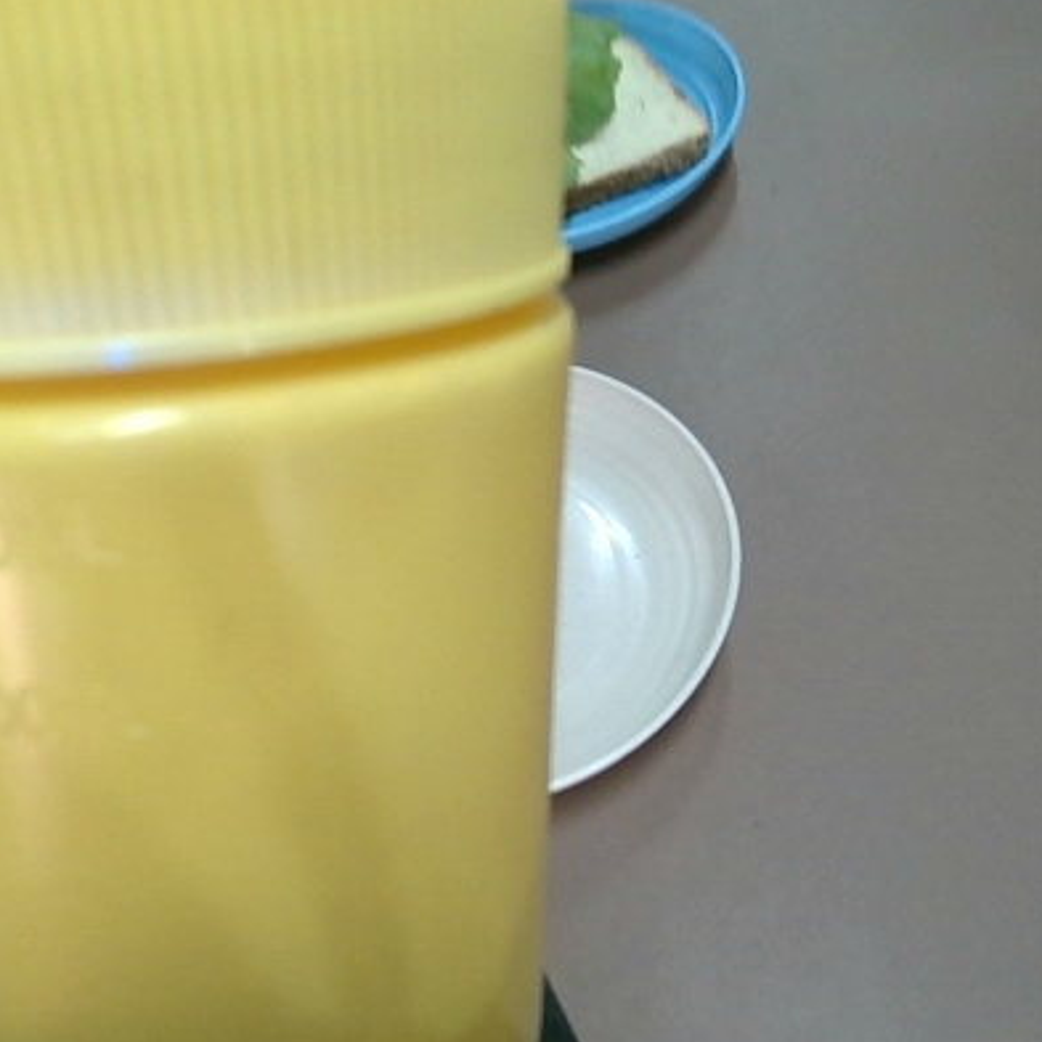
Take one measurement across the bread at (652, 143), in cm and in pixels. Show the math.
True size ~ 4.9 cm
Edge pixels: (606, 127), (699, 159)
Size in the image = sqrt((699 - 606)**2 + (159 - 127)**2) = 98 px
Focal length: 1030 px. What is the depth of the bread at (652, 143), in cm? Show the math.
Depth = focal length * true size / size in the image = 1030 * 4.9 / 98 = 51.5 cm
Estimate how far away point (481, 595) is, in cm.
7.6
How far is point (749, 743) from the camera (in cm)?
34.1
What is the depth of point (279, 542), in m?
0.065
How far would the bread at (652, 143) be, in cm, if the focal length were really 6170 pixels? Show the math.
Depth = focal length * true size / size in the image = 6170 * 4.9 / 98 = 308.5 cm
